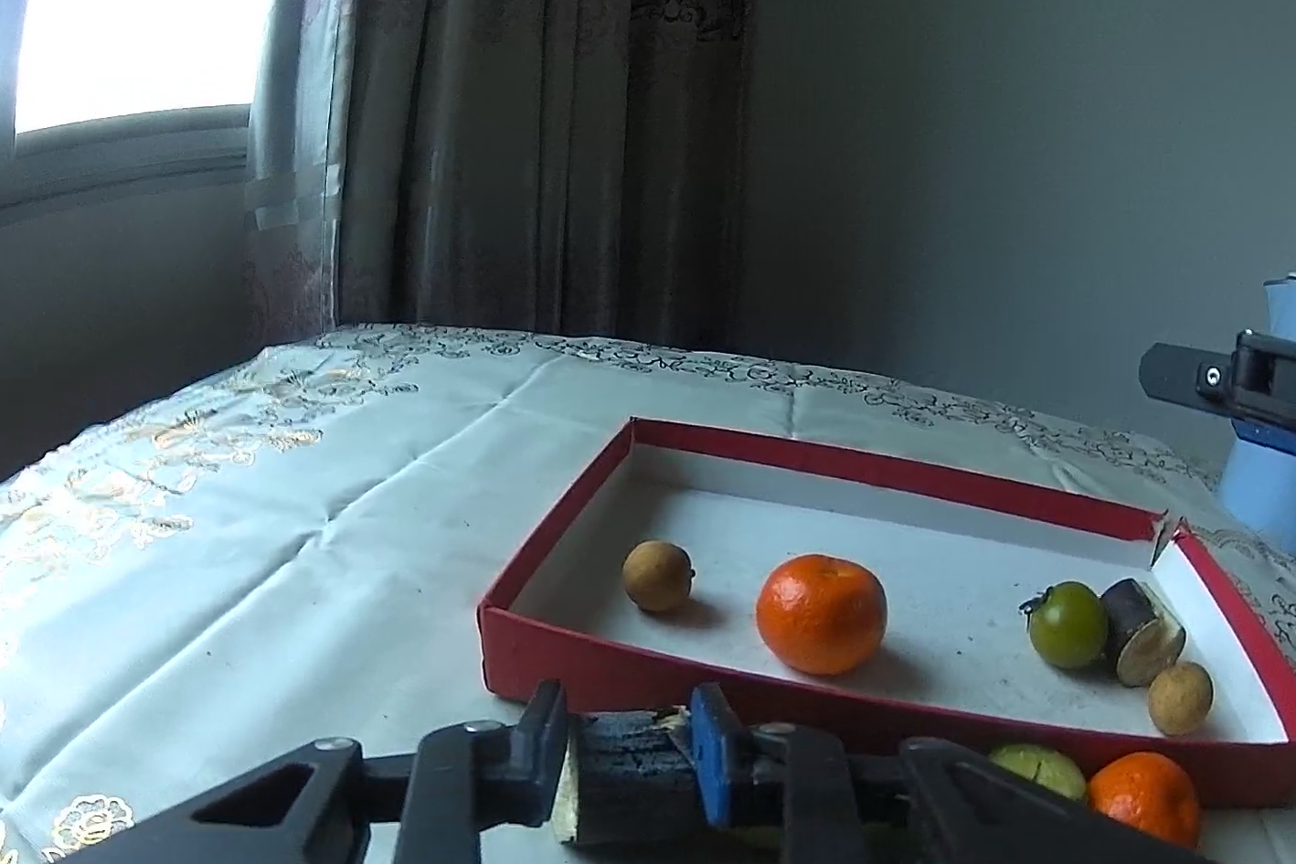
In this gripper camera view, is the small tan round fruit near (659, 569) narrow enough to fit between fingers that open to 5.9 cm? -> Yes
I need the small tan round fruit near (659, 569) at the green tomato near (1065, 618). Do I move it left or right in the picture? -> Right
To reach the small tan round fruit near (659, 569), does the shallow red box near (959, 549) need to go left or right, judging by the image? -> Left
